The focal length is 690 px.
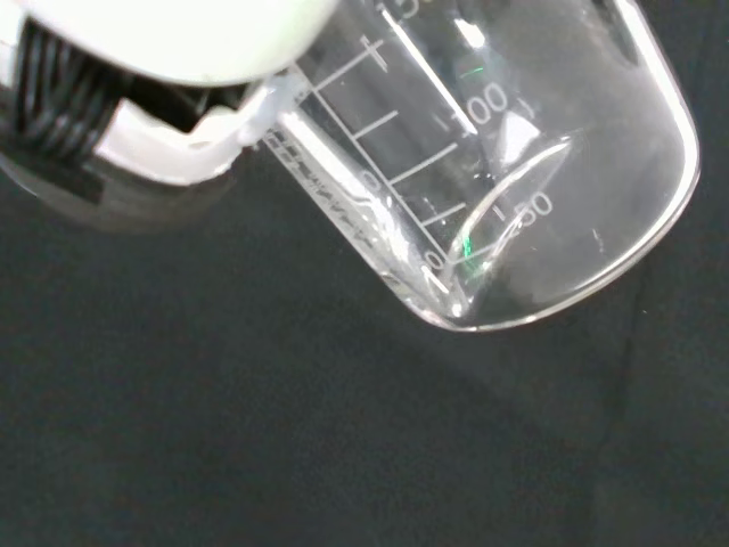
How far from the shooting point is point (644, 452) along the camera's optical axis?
11.89 inches

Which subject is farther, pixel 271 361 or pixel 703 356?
pixel 703 356

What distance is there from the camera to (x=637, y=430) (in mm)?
303

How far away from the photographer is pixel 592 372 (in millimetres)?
301

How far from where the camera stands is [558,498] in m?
0.278

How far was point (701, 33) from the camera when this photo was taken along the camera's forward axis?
39.0 cm

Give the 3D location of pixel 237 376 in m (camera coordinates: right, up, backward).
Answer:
(-0.044, -0.034, -0.235)

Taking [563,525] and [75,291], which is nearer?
[75,291]

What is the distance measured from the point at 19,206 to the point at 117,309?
0.043 metres

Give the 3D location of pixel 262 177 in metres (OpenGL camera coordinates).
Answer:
(-0.039, 0.036, -0.256)

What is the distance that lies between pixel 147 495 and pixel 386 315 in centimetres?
10.4

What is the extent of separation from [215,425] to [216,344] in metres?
0.027

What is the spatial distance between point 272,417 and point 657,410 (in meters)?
0.178

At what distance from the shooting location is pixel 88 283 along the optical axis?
0.222m

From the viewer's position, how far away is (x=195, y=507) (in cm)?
22.0

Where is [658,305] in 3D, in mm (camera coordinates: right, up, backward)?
(136, -15, -327)

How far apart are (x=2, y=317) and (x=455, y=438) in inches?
6.29

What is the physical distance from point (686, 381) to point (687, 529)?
0.065 metres

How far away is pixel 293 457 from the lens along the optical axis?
0.236 metres

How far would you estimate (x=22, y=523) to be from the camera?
0.199 metres

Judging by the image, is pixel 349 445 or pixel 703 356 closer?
pixel 349 445
